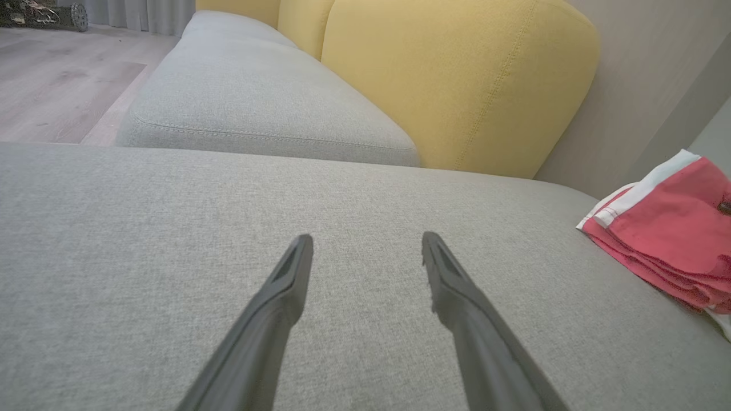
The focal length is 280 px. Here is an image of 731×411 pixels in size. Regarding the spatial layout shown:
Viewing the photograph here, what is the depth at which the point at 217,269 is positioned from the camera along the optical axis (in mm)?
162

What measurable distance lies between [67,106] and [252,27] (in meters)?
0.96

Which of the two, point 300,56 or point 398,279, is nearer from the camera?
point 398,279

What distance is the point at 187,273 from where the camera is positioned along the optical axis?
0.506ft

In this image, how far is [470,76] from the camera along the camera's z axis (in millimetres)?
561

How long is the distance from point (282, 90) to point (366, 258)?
510mm

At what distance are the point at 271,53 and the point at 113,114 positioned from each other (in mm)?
732

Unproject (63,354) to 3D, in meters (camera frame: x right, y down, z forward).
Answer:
(-0.126, 0.057, 0.108)

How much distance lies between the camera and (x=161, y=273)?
151 millimetres

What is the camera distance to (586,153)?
65.7 cm

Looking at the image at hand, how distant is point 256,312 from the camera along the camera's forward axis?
71 mm

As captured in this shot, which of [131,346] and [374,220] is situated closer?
[131,346]

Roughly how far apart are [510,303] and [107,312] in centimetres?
23.8

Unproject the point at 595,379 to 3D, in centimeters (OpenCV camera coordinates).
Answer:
(14.3, 10.1, 16.7)

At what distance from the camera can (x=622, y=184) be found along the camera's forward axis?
1.957 ft

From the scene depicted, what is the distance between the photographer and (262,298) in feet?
0.25

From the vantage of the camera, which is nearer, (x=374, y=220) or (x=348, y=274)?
(x=348, y=274)

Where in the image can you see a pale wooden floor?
(51, 75)

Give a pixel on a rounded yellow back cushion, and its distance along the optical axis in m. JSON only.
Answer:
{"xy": [457, 75], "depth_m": 0.589}
